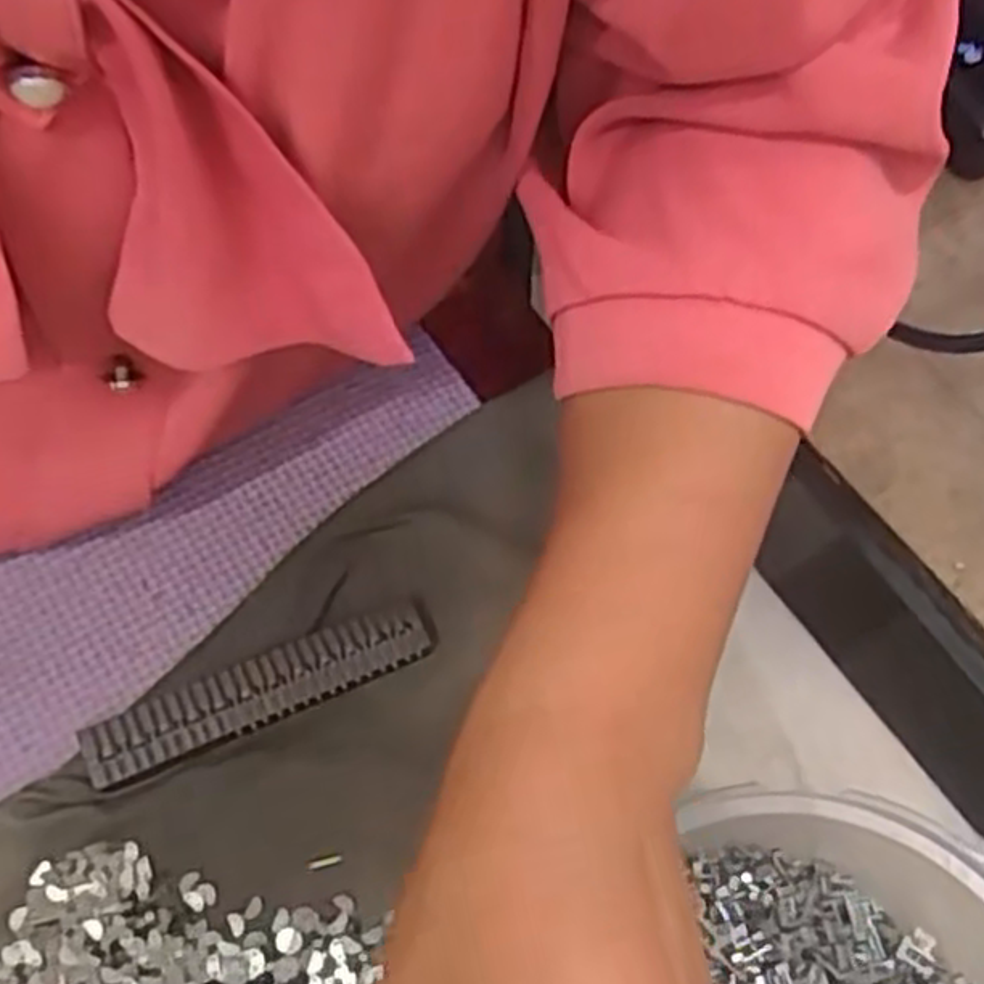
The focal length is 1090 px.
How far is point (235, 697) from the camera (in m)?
0.316
